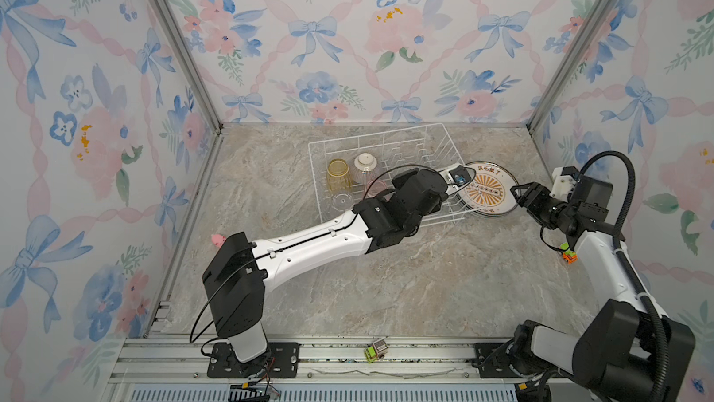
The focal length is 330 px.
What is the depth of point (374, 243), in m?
0.54
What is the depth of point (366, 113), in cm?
123.3
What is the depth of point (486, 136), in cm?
119.9
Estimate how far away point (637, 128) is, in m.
0.81
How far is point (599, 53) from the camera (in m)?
0.94
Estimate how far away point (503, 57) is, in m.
1.05
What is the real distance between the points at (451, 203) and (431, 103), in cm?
39.5
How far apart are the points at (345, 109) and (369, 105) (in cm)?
8.8
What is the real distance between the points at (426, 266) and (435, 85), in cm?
59.8
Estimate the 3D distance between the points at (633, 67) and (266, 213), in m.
1.06
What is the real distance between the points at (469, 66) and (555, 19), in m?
0.26
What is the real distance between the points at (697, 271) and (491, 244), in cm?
40.9
